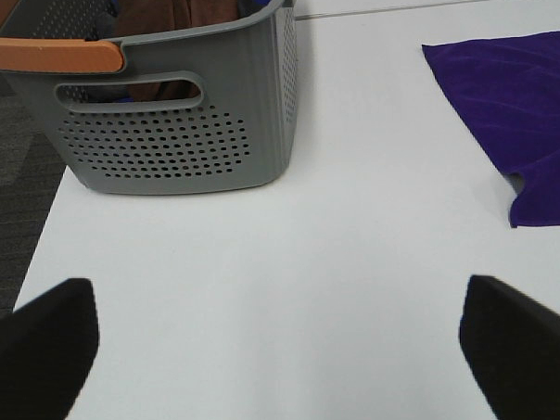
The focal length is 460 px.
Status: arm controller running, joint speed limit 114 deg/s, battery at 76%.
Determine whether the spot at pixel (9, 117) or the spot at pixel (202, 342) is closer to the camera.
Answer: The spot at pixel (202, 342)
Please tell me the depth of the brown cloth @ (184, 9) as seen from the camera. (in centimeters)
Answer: 53.6 centimeters
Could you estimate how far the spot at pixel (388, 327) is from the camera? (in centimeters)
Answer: 37.6 centimeters
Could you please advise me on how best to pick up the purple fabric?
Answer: Pinch a fold and lift gently.
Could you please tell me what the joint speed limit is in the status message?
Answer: The joint speed limit is 114 deg/s.
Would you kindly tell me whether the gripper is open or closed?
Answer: It is open.
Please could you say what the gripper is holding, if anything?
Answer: Nothing.
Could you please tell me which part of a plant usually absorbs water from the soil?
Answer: The roots usually absorb water from the soil.
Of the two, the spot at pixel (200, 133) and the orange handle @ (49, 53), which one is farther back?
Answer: The spot at pixel (200, 133)
